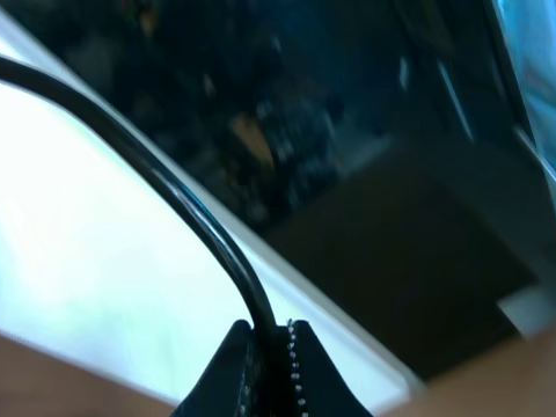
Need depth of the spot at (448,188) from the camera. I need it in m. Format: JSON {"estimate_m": 0.712}
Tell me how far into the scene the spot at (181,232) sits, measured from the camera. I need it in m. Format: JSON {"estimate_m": 0.525}
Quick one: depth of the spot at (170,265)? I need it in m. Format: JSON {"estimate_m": 0.551}
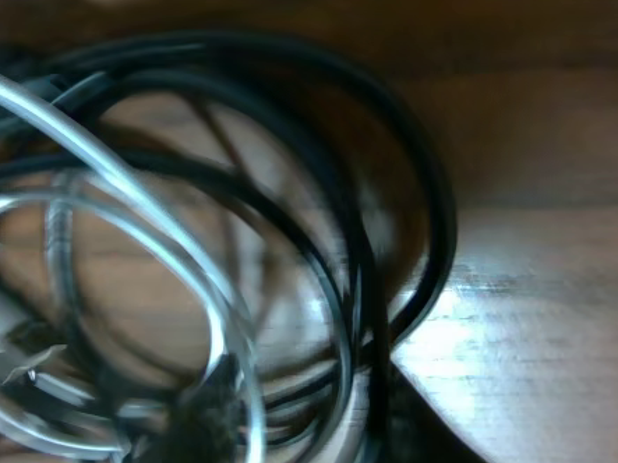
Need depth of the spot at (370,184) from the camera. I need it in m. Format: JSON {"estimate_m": 0.094}
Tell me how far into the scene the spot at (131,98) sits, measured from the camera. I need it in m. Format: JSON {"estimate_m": 0.093}
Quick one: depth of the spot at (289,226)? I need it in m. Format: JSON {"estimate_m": 0.098}
